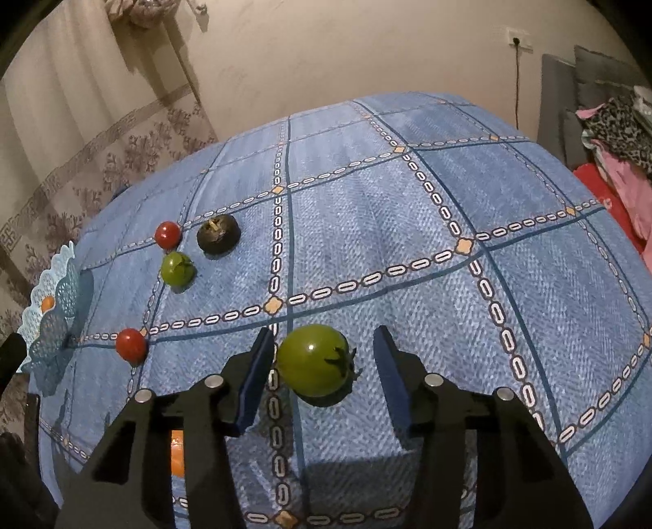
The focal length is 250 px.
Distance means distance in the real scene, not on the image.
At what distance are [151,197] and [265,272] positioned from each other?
0.996 ft

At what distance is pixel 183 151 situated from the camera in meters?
0.858

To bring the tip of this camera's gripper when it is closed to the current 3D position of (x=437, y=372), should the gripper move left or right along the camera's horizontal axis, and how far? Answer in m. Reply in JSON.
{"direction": "right", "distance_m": 0.053}

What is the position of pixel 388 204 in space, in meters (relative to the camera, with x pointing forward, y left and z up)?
(0.179, -0.049, 0.048)

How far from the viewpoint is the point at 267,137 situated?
350 millimetres

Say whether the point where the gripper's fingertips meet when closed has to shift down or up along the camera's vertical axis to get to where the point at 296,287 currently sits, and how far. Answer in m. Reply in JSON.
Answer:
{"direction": "up", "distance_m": 0.025}

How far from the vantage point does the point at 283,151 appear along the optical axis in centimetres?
29.0

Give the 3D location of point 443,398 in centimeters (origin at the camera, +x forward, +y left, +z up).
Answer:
(6.3, -3.7, -4.0)

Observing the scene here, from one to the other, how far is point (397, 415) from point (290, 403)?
2.52 inches

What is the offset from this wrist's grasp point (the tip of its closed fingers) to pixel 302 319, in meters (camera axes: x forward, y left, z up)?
(0.013, 0.014, 0.007)

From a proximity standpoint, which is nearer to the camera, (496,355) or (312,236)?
(496,355)

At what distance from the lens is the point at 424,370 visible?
3.11 inches

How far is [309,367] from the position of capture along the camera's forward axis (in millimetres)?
97

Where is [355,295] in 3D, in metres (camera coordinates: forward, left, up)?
(0.143, -0.018, -0.015)

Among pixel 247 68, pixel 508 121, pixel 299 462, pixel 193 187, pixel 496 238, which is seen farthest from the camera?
pixel 508 121

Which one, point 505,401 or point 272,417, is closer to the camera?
point 505,401

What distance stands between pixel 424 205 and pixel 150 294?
0.243 meters

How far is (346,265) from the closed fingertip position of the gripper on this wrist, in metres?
0.050

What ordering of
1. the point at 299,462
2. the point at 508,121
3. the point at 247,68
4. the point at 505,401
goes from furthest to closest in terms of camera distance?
the point at 508,121 → the point at 247,68 → the point at 299,462 → the point at 505,401

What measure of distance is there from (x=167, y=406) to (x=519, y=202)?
240mm

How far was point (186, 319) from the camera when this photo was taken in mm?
163

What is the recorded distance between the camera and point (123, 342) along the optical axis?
13.7 centimetres

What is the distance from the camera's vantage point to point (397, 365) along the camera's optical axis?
3.25 inches

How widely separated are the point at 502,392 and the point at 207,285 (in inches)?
7.58

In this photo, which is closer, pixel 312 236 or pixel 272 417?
pixel 272 417

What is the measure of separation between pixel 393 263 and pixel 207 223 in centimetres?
14.9

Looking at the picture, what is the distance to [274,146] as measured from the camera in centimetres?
31.2
